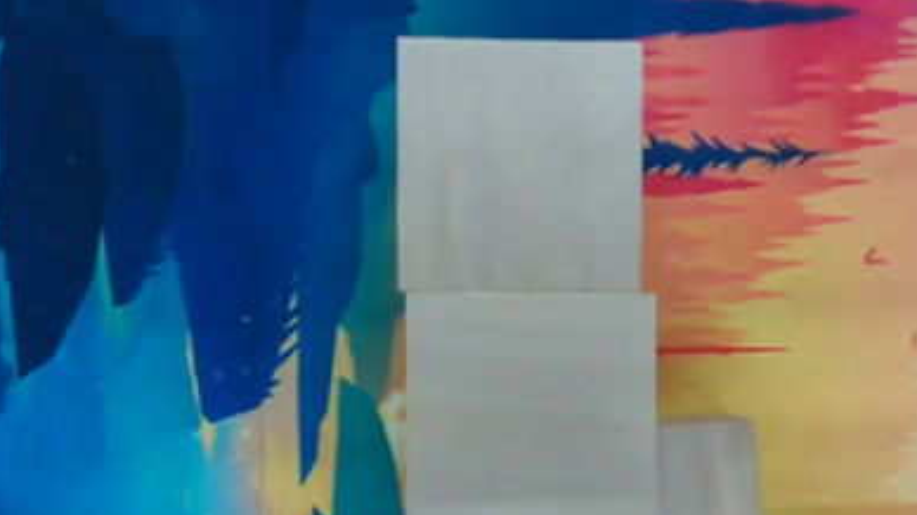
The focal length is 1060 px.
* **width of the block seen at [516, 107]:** 5.8 cm
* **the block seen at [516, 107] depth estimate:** 25.4 cm
